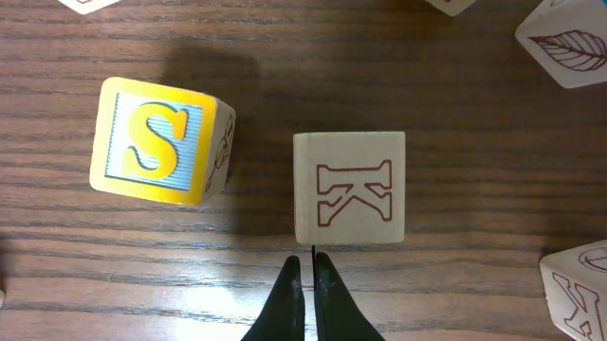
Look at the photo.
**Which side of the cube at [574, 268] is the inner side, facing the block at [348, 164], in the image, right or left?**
left

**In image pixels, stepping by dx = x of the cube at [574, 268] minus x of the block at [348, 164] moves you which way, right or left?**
right

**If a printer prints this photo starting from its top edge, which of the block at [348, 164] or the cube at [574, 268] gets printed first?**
the block

